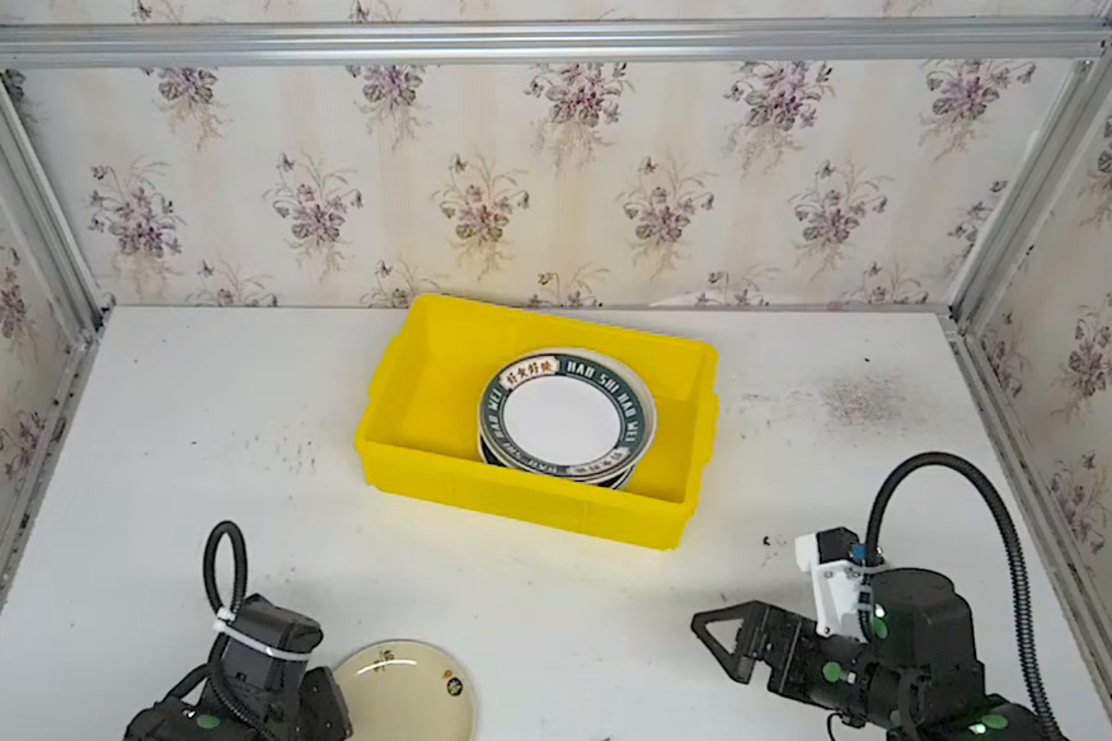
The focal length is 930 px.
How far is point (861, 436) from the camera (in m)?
1.117
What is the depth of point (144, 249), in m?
1.207
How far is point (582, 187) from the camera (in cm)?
116.5
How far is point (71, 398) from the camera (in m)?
1.192
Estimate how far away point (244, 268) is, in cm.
123.4
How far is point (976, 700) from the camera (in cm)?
66.0
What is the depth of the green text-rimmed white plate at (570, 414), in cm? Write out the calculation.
Opposite edges: (483, 396), (656, 431)
Actual span ≈ 19.6 cm
Apparent span = √((656 - 483)² + (431 - 396)²) = 177 px
Distance = focal length · actual span / apparent span = 930 · 19.6 / 177 = 103.0 cm
